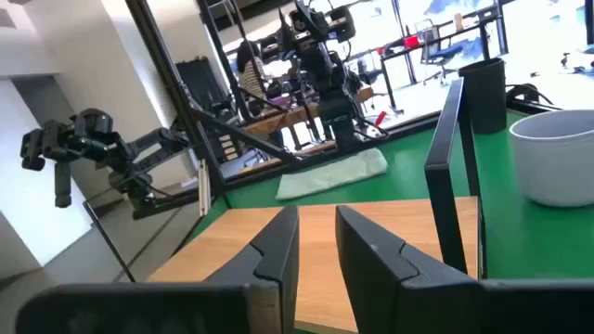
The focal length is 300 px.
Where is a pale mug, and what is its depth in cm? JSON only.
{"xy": [557, 152], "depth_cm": 31.9}
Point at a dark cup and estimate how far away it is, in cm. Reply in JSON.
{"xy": [483, 88], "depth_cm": 59.7}
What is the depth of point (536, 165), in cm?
34.1
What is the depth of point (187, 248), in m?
0.473
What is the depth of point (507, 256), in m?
0.311
